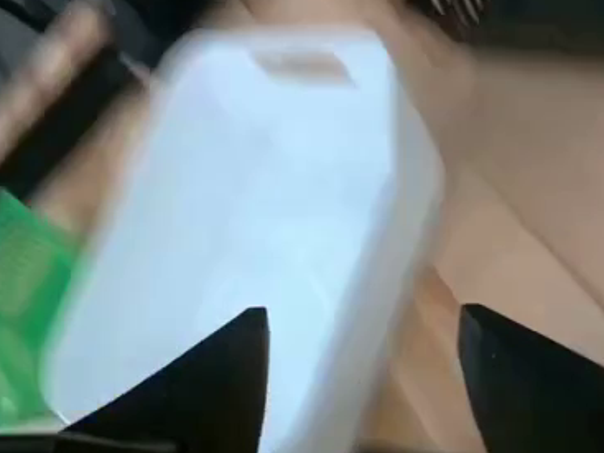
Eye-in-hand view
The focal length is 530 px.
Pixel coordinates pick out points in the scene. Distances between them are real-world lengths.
pixel <410, 386> → pixel <578, 376> length: 19 centimeters
greater camera distance (pixel <371, 417>, pixel <175, 264>): pixel <175, 264>
nearer of pixel <55, 117> and pixel <410, 386>: pixel <410, 386>
